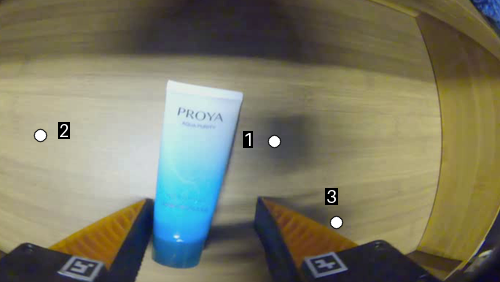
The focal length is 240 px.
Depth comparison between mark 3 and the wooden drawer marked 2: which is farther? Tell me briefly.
Mark 3, by depth.
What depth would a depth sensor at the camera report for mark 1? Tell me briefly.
Estimated at 16.1 centimetres.
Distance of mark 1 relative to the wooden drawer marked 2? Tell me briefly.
17.5 centimetres or so.
